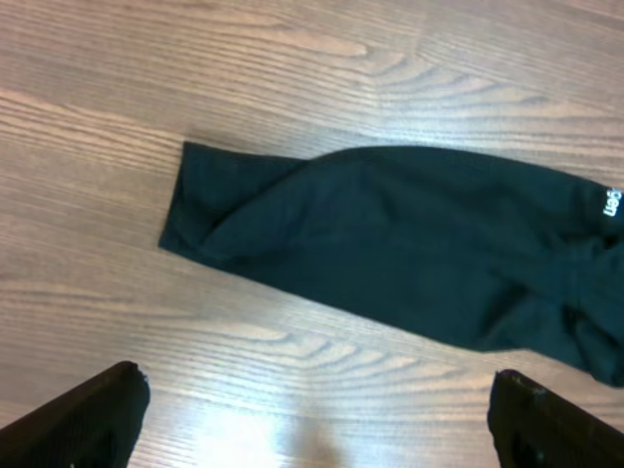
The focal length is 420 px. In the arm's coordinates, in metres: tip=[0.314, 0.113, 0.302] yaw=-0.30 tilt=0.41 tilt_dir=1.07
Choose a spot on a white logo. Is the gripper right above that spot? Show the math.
White logo: at (612, 194)
Spot straight below the gripper: (290, 252)
Error right in the image ≈ 0.307 m
Error up in the image ≈ 0.058 m
Image right, in the arm's axes = (cos(yaw), sin(yaw)) = (cos(-0.30), sin(-0.30)) = (0.955, -0.296)
Image up, in the arm's axes = (-sin(yaw), cos(yaw)) = (0.296, 0.955)
Move = error right × image right + error up × image up = 0.307 × (0.955, -0.296) + 0.058 × (0.296, 0.955) = (0.310, -0.035) m
Target = tip + move = (0.314, 0.113) + (0.310, -0.035) = (0.624, 0.078) m
Length of the move = √(0.310² + (-0.035)²) = 0.312 m
Lined up (within 0.02 m)? 0.312 ≥ 0.02, so no
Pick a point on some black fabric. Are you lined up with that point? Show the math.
Black fabric: at (471, 247)
Spot straight below the gripper: (290, 252)
Error right in the image ≈ 0.178 m
Error up in the image ≈ 0.005 m
Image right, in the arm's axes = (cos(yaw), sin(yaw)) = (cos(-0.30), sin(-0.30)) = (0.955, -0.296)
Image up, in the arm's axes = (-sin(yaw), cos(yaw)) = (0.296, 0.955)
Move = error right × image right + error up × image up = 0.178 × (0.955, -0.296) + 0.005 × (0.296, 0.955) = (0.171, -0.048) m
Target = tip + move = (0.314, 0.113) + (0.171, -0.048) = (0.485, 0.065) m
Length of the move = √(0.171² + (-0.048)²) = 0.178 m
Lined up (within 0.02 m)? 0.178 ≥ 0.02, so no
